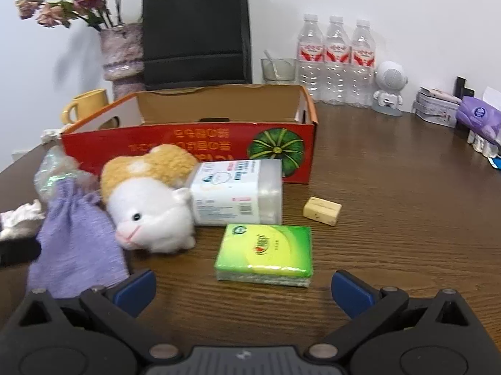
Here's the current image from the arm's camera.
Which object has less sideways clearance from the picture's right border, the yellow mug or the green tissue pack? Format: JSON
=> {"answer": "the green tissue pack"}
Does a leftward nudge carry the yellow mug away from the centre or toward the centre of the image? Format: JSON
=> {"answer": "away from the centre"}
If a second camera were placed far out along the first camera's view direction, facing back at it, which object would it see as closer, the green tissue pack or the yellow mug? Format: JSON
=> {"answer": "the yellow mug"}
If y increases upward from the bottom of the image, is the y of the yellow mug minus the y of the green tissue pack negative or positive? Format: JSON
=> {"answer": "positive"}
Advising a photographer using on-camera flash on two matching objects: which risks being underexposed, the green tissue pack or the yellow mug? Format: JSON
=> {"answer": "the yellow mug"}
Hit the purple cloth located at [80, 256] from its right side, as seen in the image: would it move toward the picture's middle? Format: JSON
=> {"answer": "no"}
